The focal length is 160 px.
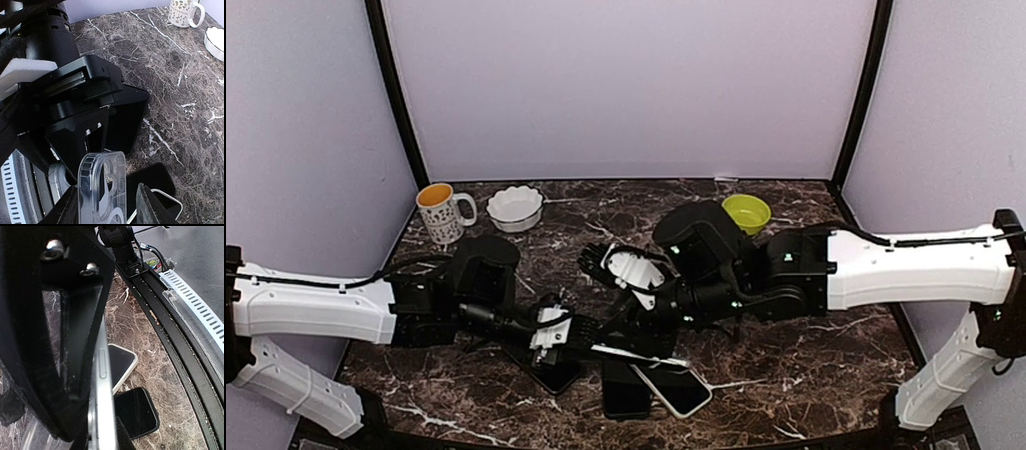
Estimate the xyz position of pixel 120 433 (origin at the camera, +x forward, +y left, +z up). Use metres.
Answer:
(0.068, -0.005, -0.046)

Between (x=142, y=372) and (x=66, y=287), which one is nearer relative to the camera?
(x=66, y=287)

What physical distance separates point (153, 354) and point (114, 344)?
0.076 meters

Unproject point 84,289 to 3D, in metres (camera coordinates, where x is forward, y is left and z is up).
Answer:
(0.067, 0.012, 0.021)

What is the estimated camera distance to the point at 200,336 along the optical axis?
258 mm

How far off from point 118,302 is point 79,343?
323mm

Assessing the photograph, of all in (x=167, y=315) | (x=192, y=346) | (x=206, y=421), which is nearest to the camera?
(x=206, y=421)

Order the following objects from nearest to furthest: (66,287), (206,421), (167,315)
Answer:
1. (66,287)
2. (206,421)
3. (167,315)

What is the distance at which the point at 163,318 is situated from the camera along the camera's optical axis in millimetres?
309

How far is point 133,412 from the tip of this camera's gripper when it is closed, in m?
0.143

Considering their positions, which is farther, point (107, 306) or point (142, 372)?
point (107, 306)

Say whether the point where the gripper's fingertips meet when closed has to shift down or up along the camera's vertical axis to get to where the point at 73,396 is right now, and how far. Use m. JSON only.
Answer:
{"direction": "up", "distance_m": 0.031}

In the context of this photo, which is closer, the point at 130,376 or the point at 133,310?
the point at 130,376

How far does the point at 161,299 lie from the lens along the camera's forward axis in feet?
1.099

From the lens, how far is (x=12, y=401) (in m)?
0.073

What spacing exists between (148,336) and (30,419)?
294 mm

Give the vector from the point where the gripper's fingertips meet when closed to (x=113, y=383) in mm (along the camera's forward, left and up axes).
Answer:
(155, -8, -17)

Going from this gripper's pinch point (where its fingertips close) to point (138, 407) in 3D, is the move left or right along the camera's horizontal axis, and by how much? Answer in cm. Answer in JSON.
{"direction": "right", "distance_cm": 4.6}

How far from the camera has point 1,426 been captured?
11.04 inches

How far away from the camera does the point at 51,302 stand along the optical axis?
1.540 feet

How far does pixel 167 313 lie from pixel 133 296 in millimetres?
96

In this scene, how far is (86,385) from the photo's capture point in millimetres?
64

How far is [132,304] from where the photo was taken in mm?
356

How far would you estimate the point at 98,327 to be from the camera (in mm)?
68

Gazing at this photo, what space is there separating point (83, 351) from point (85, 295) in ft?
0.079

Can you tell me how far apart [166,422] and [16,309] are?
24.2 cm

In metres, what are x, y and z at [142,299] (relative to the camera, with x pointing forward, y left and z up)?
(0.361, -0.072, 0.089)
